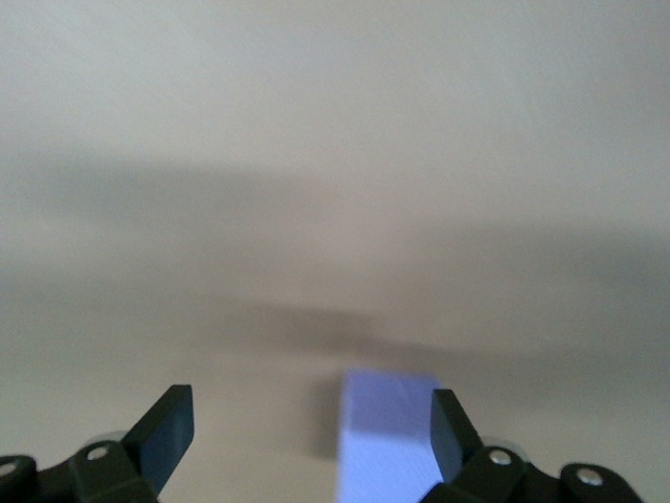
1. At which pixel can you see a bluish foam cube, and how far away, in cm?
386,441, 19.2 cm
